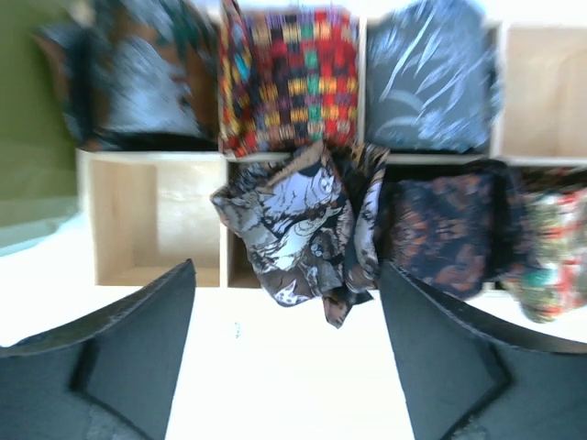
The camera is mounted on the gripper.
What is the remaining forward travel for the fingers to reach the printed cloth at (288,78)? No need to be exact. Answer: around 9 centimetres
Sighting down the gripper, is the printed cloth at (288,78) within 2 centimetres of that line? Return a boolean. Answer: false
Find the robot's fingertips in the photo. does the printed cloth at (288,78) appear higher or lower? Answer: higher
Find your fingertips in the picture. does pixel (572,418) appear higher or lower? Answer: lower
